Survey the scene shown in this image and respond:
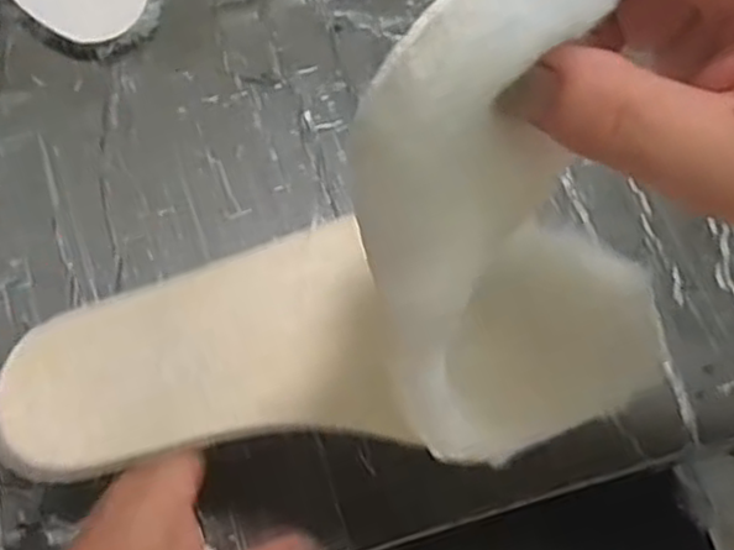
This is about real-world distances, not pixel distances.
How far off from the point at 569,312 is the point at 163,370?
0.16 m

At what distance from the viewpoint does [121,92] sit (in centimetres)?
47.0

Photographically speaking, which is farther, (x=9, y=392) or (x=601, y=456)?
(x=601, y=456)

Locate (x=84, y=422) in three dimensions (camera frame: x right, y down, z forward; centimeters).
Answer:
(-11.4, 5.9, 32.7)

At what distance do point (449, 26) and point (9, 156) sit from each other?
0.37 metres

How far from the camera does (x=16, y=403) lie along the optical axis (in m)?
0.33

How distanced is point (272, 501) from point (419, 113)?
0.955ft

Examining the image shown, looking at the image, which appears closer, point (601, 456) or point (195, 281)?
point (195, 281)

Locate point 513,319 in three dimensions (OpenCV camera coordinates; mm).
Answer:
(52, 15, 321)

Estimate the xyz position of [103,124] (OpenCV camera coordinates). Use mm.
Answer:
(-153, -87, 464)

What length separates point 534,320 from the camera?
32.3cm

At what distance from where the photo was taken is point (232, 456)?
1.367ft

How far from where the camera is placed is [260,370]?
32.3 centimetres

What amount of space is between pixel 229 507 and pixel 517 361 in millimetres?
168

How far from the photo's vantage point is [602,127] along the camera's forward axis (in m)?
0.19

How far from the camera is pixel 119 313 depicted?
339 millimetres

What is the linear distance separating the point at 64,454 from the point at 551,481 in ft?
0.78

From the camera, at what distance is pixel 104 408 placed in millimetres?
327

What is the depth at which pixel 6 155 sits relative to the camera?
1.482 feet
